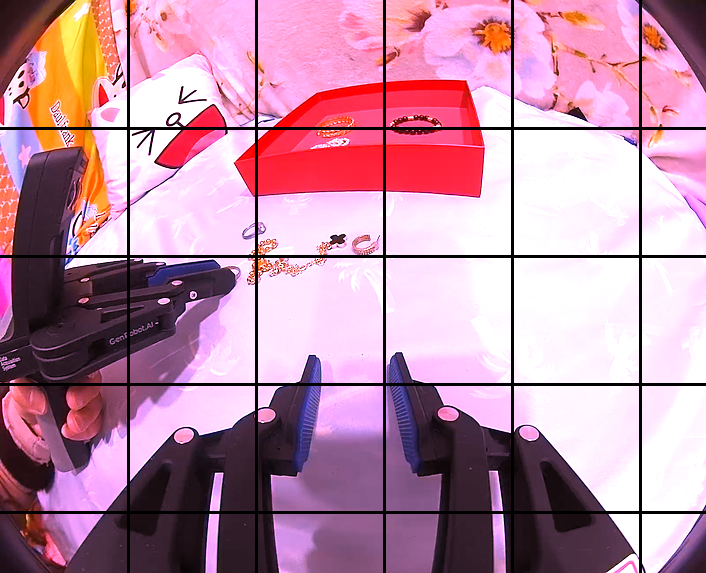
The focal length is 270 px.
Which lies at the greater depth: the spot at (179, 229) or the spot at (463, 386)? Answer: spot at (179, 229)
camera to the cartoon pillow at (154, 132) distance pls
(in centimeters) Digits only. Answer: 39.4
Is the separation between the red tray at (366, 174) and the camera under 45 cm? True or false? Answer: true
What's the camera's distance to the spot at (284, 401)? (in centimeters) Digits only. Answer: 8.9
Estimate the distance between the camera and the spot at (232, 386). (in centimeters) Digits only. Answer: 13.6
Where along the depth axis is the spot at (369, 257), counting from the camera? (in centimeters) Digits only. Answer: 18.1
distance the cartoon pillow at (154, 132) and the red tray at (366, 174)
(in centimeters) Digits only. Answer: 54.5
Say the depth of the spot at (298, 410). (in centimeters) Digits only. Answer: 8.3
